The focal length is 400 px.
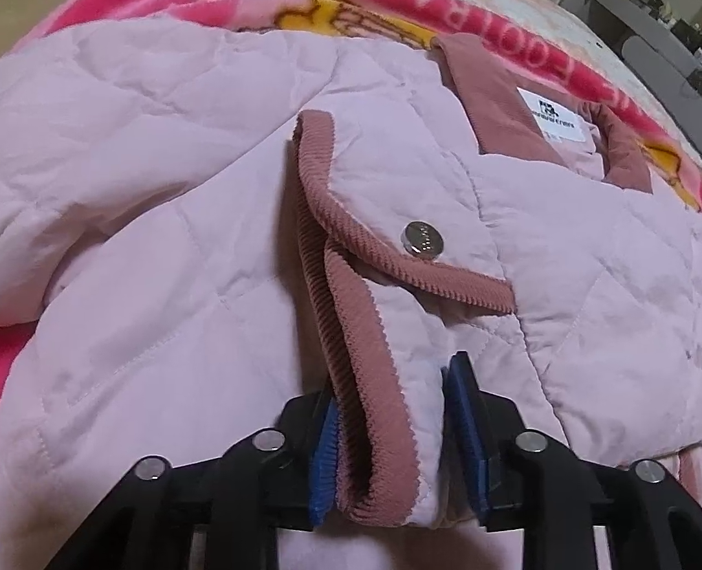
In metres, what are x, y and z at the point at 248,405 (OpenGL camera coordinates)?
(-0.029, -0.033, -0.104)

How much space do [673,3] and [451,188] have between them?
2.926 meters

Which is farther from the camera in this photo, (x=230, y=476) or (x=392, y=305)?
(x=392, y=305)

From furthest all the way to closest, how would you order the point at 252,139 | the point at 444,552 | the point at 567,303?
the point at 252,139 > the point at 567,303 > the point at 444,552

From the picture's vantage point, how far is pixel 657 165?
40.2cm

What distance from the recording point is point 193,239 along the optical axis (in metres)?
0.123

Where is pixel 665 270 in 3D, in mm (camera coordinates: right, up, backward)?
(167, 7, -164)

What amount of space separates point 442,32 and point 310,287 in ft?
1.273

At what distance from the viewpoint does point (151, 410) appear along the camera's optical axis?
0.093 m

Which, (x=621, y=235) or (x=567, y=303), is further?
(x=621, y=235)

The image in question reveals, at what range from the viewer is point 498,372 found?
0.373 ft

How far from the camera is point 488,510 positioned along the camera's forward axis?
6.3cm

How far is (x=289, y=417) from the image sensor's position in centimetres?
9.1

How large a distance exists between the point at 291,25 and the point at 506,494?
345 mm

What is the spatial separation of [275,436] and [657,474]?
0.080 m

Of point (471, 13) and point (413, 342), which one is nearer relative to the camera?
point (413, 342)

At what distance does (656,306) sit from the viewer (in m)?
0.146

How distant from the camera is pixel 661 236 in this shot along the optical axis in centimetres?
18.7

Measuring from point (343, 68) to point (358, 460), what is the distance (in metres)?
0.205

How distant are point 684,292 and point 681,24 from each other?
97.50 inches

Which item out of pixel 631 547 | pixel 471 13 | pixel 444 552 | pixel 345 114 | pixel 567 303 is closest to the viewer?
pixel 631 547

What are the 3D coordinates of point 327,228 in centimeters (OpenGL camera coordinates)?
(-0.7, 1.6, -11.4)

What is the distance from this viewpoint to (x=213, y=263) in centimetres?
12.1
